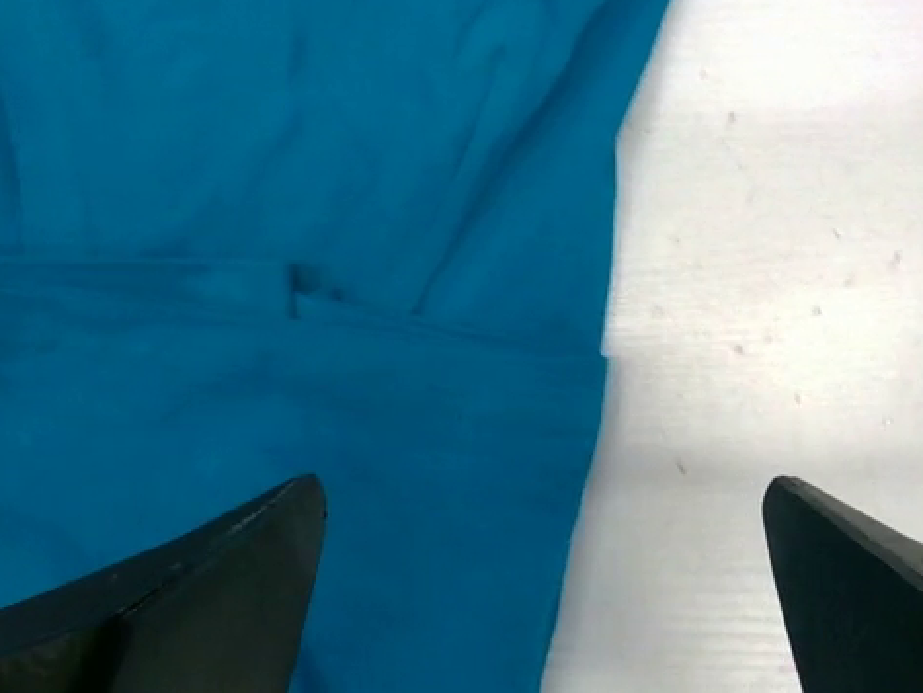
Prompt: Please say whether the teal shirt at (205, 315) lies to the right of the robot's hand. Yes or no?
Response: no

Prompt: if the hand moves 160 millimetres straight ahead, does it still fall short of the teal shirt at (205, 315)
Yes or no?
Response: no

